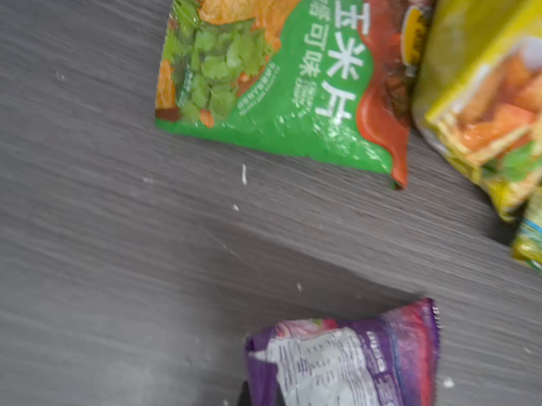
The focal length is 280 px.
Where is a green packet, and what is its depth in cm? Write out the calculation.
Position in the image: (288, 74)
Endpoints: (163, 51), (410, 89)
Span in the image = sqrt((410 - 163)^2 + (89 - 51)^2) = 250 px
Physical span: about 12.0 cm
Depth = focal length * physical span / span in the image = 280 * 12.0 / 250 = 13.4 cm
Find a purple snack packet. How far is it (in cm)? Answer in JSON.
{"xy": [350, 372], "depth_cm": 10.6}
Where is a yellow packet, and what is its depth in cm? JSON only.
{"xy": [514, 62], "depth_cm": 11.2}
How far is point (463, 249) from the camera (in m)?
0.178
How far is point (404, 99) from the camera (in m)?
0.138
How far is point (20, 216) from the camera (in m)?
0.139
